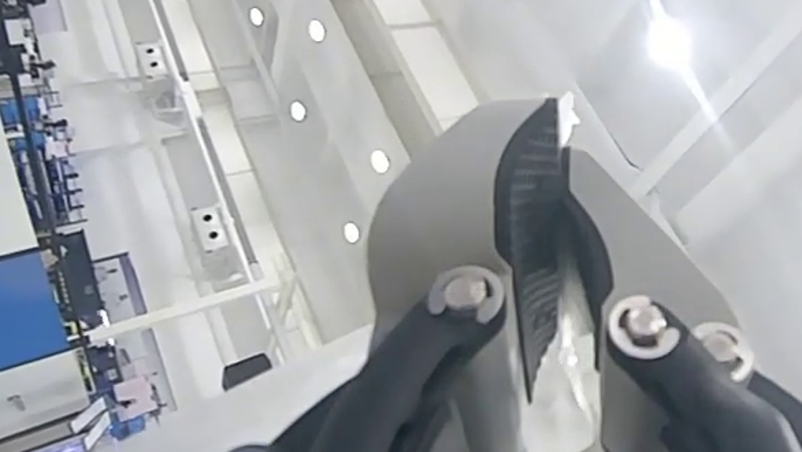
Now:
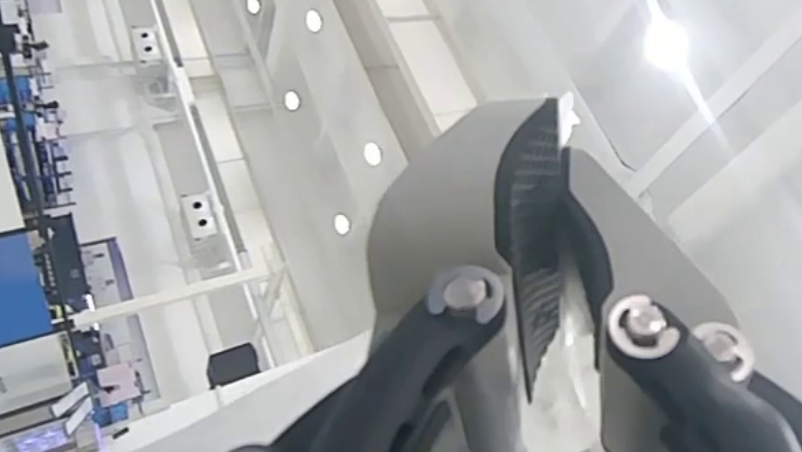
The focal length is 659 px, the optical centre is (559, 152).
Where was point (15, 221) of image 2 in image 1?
[28, 240]
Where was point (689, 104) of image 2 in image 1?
[692, 102]
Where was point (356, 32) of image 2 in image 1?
[359, 40]
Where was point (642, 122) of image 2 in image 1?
[646, 121]
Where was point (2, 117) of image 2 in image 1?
[11, 137]
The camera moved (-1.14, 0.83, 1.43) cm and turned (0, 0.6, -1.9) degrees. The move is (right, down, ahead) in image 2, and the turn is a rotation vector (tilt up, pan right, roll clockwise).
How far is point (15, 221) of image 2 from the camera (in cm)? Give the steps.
Match in image 1: (28, 240)
Lens distortion: too large to triangulate
Estimated depth ≈ 320.3 cm
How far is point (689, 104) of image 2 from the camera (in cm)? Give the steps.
Match in image 1: (692, 102)
Lens distortion: small
Without the rotation = (692, 102) rotated by (0, -0.6, 1.9) degrees = (686, 106)
Shift in x = 686 − 689 = -3 px, too small to triangulate
Estimated depth ≈ 610.8 cm
